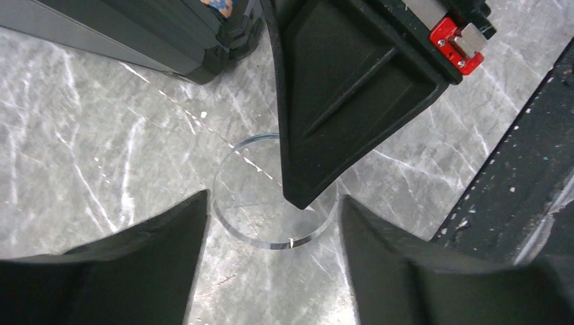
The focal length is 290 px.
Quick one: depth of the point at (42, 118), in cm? 33
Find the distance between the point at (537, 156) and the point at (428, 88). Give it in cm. 25
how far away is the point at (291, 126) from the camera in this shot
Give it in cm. 12
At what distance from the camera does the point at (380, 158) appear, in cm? 29
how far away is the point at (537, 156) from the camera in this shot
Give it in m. 0.27
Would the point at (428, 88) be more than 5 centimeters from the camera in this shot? Yep
